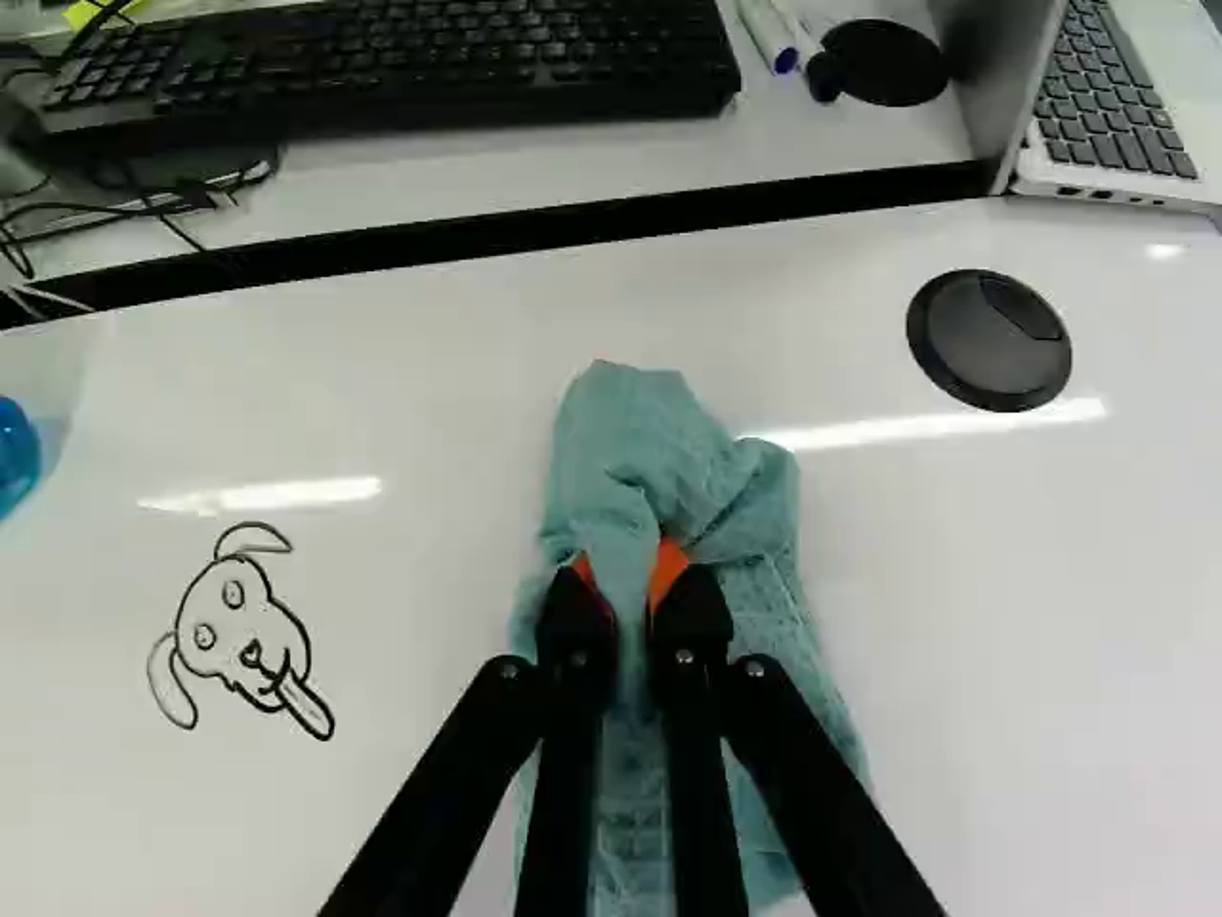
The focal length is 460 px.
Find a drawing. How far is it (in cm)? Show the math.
Position in the image: (245, 639)
Edge pixels: (146, 665), (304, 626)
Apparent size = √((304 - 146)² + (665 - 626)²) = 163 px
True size ≈ 7.6 cm
Depth = focal length · true size / apparent size = 460 · 7.6 / 163 = 21.4 cm
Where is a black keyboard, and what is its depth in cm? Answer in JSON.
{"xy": [401, 60], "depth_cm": 26.7}
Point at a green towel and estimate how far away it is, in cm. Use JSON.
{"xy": [642, 449], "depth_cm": 16.4}
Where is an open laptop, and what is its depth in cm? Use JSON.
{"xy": [1121, 96], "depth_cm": 28.1}
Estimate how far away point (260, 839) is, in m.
0.184
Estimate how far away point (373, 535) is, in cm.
22.0
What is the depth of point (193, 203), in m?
0.265
